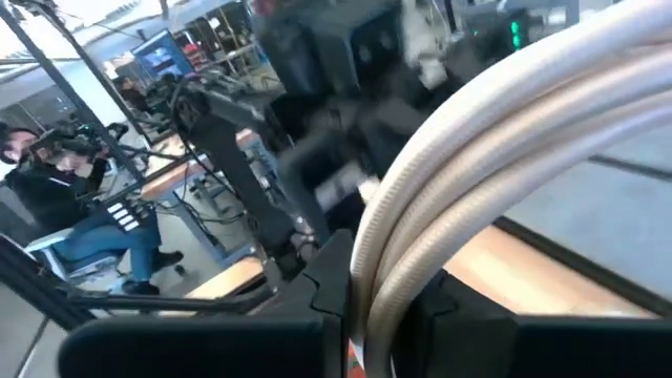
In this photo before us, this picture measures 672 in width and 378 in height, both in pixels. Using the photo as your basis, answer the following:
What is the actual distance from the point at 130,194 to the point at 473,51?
6.652 ft

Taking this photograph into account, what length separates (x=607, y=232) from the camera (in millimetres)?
1461

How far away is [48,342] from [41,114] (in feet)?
6.779

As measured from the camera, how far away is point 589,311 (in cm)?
45.1

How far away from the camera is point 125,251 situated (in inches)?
88.70

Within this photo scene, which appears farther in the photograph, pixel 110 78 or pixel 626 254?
pixel 110 78

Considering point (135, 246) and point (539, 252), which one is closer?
point (539, 252)

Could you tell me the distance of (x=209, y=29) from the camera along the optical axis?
3.560 meters

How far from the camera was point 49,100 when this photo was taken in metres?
3.199

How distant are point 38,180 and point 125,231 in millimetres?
615

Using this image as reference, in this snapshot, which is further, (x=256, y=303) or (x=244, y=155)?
(x=256, y=303)

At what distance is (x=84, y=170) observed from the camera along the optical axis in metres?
2.018

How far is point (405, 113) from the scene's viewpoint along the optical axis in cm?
18.5

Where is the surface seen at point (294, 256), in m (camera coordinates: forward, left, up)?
(0.728, 0.085, -0.148)

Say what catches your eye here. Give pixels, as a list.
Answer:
- strands [461, 189]

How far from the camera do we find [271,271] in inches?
29.27

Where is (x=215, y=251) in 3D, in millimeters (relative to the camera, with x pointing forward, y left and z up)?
(2067, 720, -391)

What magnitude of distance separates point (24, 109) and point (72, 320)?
3682 mm
